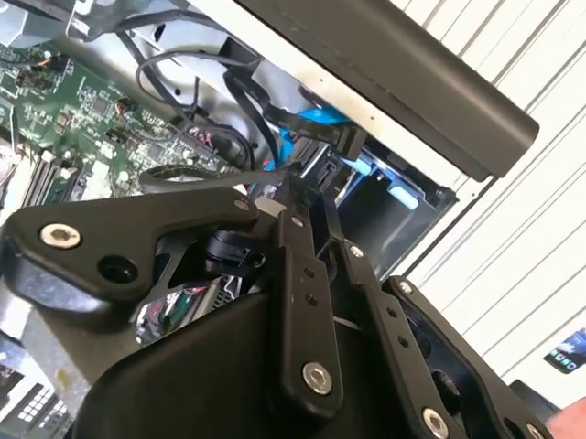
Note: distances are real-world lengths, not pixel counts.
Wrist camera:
The distance of pixel x=57, y=424 from pixel x=471, y=199 is about 0.419 m.
Pixel x=279, y=416 appears at a camera distance of 0.062 m.
Pixel x=471, y=199 is at a depth of 0.172 m.
Pixel x=57, y=424 appears at a camera distance of 0.350 m.
From where the picture was taken, pixel x=284, y=405 is about 0.061 m away.
Pixel x=311, y=376 sits 0.066 m from the camera.
